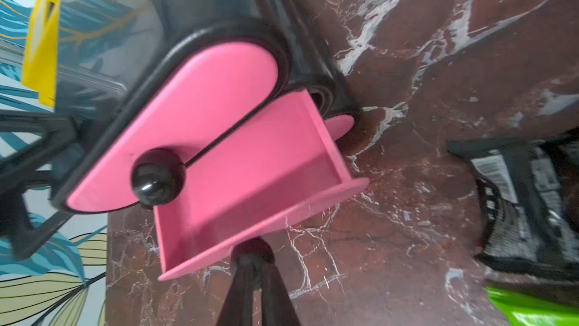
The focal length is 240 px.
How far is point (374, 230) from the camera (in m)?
0.204
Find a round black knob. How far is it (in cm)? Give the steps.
Position in the image: (158, 176)
Edges: (142, 155), (173, 199)
Apparent size = sqrt((173 - 142)**2 + (199 - 155)**2) = 54 px
Physical size ~ 2.9 cm
Distance from the camera = focal length * physical size / apparent size = 240 * 2.9 / 54 = 12.9 cm
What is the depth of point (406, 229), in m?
0.191
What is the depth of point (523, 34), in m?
0.167
